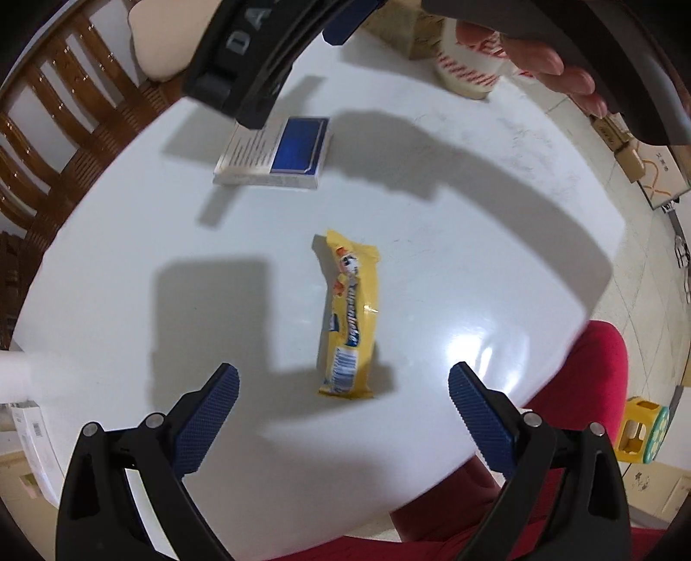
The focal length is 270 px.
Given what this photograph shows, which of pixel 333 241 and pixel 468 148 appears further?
pixel 468 148

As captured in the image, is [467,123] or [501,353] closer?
[501,353]

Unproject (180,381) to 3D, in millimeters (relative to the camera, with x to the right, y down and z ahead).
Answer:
(-128, 72, 173)

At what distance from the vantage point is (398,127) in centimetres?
19.8

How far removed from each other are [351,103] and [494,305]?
216 mm

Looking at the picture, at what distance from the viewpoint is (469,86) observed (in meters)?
0.182

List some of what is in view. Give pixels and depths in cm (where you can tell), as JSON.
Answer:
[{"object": "printed paper cup", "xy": [467, 73]}, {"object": "glossy white table", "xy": [496, 207], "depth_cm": 18.6}, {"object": "yellow stool", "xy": [638, 424]}, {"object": "yellow snack wrapper", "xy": [349, 314], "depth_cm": 15.1}, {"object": "small flat carton", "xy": [276, 153], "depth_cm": 17.4}]

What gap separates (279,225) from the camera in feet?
0.616

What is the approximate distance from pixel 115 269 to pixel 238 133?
0.574ft

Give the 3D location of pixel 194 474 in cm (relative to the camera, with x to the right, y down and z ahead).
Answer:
(-12.8, 16.0, 16.0)

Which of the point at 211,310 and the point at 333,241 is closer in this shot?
the point at 333,241

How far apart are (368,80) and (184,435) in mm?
307

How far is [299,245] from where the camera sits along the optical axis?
185mm

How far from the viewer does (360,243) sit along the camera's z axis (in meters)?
0.181

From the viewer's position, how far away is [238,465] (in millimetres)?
163

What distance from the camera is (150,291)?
0.603 ft

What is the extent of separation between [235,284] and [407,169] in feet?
0.524

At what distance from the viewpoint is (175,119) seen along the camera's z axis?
0.213 meters
